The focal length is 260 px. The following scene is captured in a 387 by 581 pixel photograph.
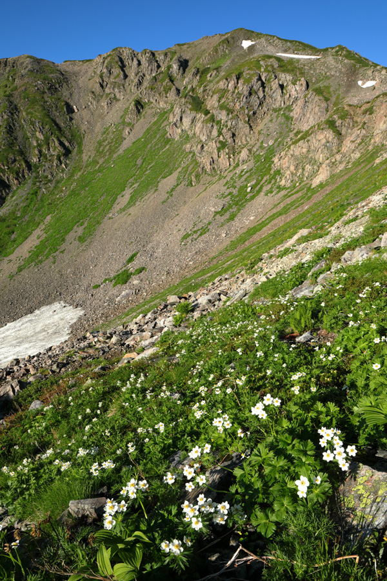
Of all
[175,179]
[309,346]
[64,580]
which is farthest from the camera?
[175,179]

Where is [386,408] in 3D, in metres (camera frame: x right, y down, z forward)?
(2.97, 1.82, 4.00)

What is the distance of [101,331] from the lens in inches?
1129

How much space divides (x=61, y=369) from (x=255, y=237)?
107ft

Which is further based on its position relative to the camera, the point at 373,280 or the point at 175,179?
the point at 175,179

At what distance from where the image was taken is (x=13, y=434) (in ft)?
30.6

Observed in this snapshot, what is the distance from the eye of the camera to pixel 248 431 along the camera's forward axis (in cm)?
460

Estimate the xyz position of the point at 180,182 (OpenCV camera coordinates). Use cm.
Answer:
(-354, -3044, 7312)

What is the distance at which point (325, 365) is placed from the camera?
20.3ft

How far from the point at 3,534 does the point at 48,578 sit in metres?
1.74

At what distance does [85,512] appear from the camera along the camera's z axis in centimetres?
410

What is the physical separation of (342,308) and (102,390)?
29.7ft

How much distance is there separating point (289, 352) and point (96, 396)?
282 inches

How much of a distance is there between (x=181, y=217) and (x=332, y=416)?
195 ft

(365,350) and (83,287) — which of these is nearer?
(365,350)

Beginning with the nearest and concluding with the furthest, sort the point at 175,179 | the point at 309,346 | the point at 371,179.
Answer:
the point at 309,346
the point at 371,179
the point at 175,179

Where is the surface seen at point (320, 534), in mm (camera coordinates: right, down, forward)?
(1345, 2570, 2740)

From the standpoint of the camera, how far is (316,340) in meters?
7.55

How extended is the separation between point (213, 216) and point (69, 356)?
144 feet

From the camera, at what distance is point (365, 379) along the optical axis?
5086mm

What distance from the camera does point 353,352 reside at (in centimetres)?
604

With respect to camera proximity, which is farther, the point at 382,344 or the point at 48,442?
the point at 48,442

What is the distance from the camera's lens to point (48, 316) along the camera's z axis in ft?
150
